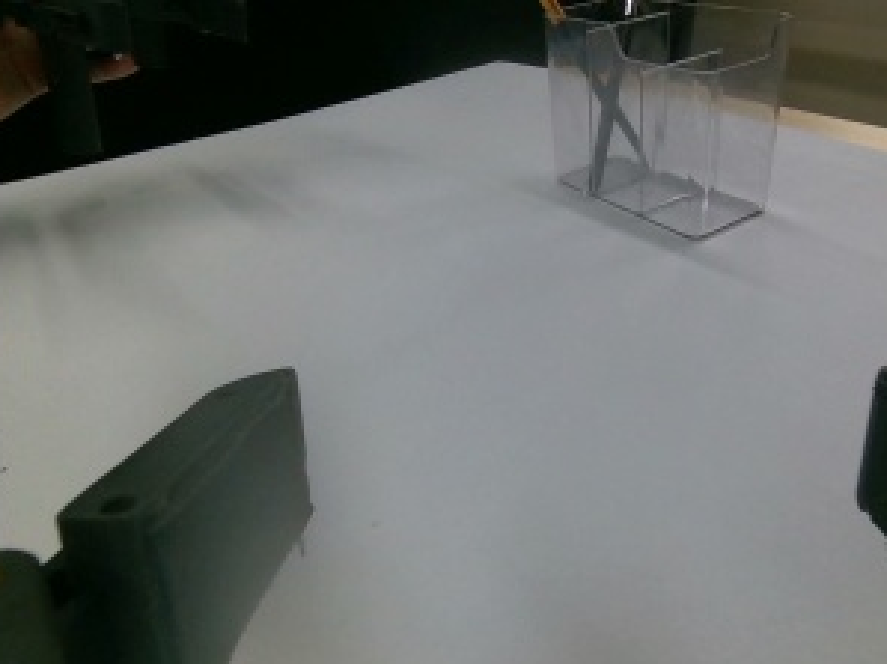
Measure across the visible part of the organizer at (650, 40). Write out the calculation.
Physical size ≈ 12.9 cm
Edge pixels: (552, 111), (775, 124)
Apparent size = √((775 - 552)² + (124 - 111)²) = 223 px
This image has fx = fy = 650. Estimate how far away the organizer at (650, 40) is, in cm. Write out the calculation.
Distance from the camera = focal length × physical size / apparent size = 650 × 12.9 / 223 = 37.6 cm
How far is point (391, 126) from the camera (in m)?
0.548
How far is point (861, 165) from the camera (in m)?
0.397
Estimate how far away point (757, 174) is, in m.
0.339
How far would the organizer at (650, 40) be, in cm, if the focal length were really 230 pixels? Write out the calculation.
Distance from the camera = focal length × physical size / apparent size = 230 × 12.9 / 223 = 13.3 cm
